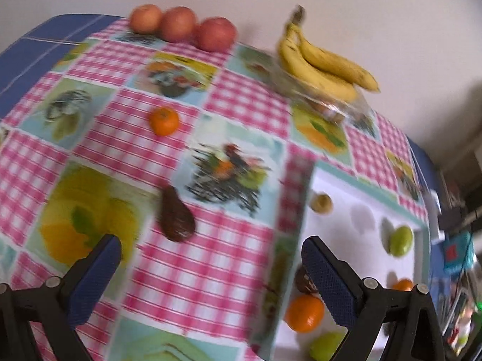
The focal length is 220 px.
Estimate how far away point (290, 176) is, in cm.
25.5
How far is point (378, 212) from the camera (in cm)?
25.3
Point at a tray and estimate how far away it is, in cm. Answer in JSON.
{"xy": [365, 202], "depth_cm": 25.4}
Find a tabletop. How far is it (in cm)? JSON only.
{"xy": [28, 121], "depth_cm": 22.2}
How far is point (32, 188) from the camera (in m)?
0.184
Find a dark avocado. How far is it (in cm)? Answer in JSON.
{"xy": [176, 218], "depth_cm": 17.9}
